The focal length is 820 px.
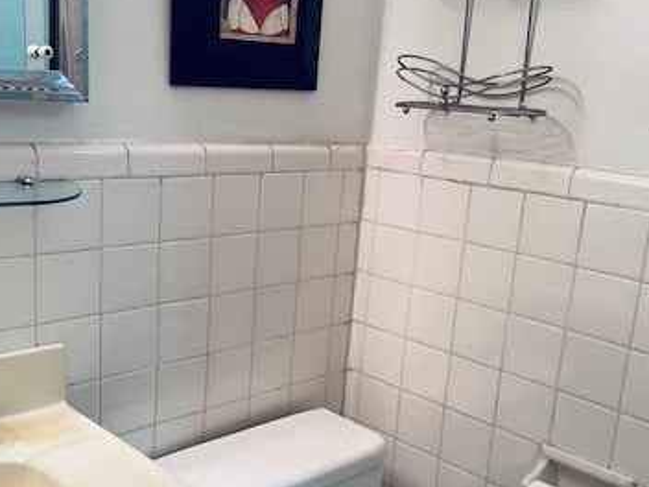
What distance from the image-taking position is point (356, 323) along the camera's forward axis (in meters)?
1.77

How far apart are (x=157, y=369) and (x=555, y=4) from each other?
918 mm

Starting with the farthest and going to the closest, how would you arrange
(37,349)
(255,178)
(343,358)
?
(343,358) > (255,178) > (37,349)

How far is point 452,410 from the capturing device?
1.61 metres

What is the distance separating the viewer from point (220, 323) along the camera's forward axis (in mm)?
1506

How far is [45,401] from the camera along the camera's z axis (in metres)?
1.26

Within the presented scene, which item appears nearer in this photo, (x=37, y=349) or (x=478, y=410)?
(x=37, y=349)

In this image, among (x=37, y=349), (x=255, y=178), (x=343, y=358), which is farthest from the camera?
(x=343, y=358)

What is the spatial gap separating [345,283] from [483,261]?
12.9 inches

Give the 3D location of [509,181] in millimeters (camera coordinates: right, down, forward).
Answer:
(327, -108, 1475)

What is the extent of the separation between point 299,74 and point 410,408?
0.70 meters

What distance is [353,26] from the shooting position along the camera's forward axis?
1.64 m

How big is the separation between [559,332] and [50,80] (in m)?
0.93

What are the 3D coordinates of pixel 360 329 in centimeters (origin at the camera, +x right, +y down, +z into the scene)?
(8, 18, 176)

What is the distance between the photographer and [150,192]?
4.44 ft

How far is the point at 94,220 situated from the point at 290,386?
1.92ft

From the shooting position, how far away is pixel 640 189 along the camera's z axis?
1312mm

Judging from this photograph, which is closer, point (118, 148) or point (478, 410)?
point (118, 148)

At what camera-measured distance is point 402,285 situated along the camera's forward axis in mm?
1669

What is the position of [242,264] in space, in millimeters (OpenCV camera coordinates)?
(-152, 40, 1517)

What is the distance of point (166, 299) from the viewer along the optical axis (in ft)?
4.64

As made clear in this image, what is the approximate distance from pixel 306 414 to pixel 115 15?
32.7 inches

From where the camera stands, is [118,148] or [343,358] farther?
[343,358]
